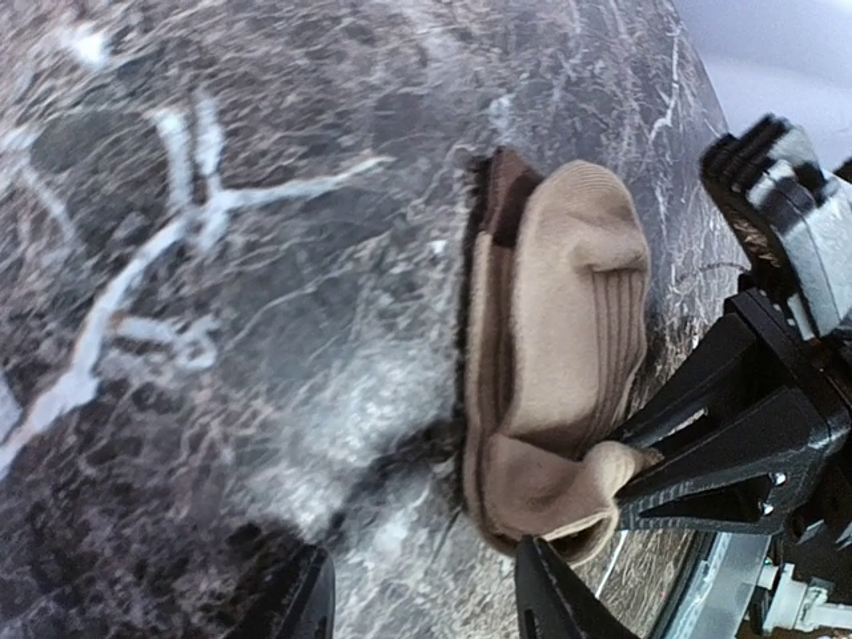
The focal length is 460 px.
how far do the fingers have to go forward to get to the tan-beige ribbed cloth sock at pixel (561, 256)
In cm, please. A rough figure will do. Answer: The tan-beige ribbed cloth sock at pixel (561, 256) is 7 cm ahead.
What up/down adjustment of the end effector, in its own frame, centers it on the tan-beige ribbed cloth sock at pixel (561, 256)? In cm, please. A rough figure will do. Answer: The gripper's vertical error to the tan-beige ribbed cloth sock at pixel (561, 256), expressed in its own frame, is 5 cm up.
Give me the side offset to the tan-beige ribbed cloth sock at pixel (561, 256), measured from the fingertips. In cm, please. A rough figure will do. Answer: Probably 4 cm right.
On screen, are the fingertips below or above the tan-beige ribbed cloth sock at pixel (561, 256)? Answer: In the image, the fingertips are below the tan-beige ribbed cloth sock at pixel (561, 256).
